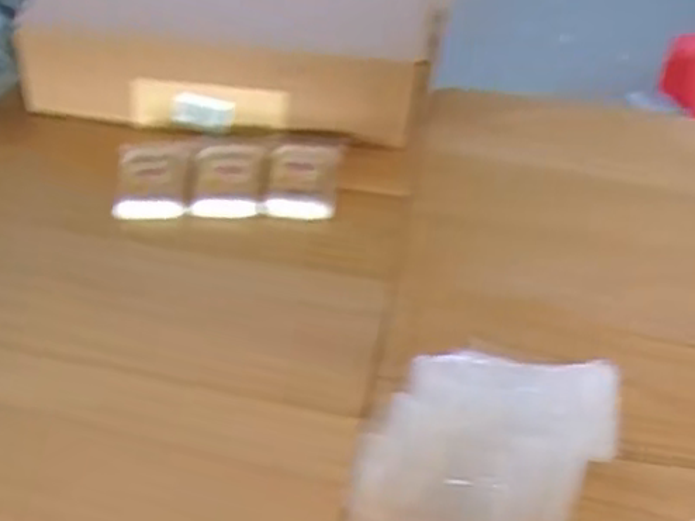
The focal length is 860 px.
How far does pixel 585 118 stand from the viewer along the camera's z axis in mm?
853

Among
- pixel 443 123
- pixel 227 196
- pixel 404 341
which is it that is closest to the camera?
pixel 404 341

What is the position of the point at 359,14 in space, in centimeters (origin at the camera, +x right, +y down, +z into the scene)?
(0.9, -29.5, 110.4)

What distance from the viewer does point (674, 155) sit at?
0.818 meters

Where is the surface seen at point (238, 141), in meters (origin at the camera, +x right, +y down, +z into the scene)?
(-0.097, -0.104, 0.762)

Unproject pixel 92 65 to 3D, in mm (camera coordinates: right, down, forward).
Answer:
(-226, -173, 755)

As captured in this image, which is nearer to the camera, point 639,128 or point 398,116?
point 398,116

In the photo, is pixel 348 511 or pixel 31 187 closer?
pixel 348 511

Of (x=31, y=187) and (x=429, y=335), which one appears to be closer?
(x=429, y=335)

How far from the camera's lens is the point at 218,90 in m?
0.770

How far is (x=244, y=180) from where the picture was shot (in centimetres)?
72.5

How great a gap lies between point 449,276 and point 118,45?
0.347 m

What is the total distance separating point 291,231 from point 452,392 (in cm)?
20.4

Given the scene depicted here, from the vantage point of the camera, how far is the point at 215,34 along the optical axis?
3.261 ft

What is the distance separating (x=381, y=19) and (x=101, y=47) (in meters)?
0.461

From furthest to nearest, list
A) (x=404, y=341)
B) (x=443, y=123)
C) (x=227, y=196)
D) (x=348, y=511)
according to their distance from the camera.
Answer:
(x=443, y=123), (x=227, y=196), (x=404, y=341), (x=348, y=511)

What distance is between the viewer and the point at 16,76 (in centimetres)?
78.7

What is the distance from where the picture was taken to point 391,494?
1.789 ft

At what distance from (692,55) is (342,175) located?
3.175ft

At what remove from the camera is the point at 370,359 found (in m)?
0.634

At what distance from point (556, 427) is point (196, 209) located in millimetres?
327

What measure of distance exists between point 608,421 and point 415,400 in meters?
0.121

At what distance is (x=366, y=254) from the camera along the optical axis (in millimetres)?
695
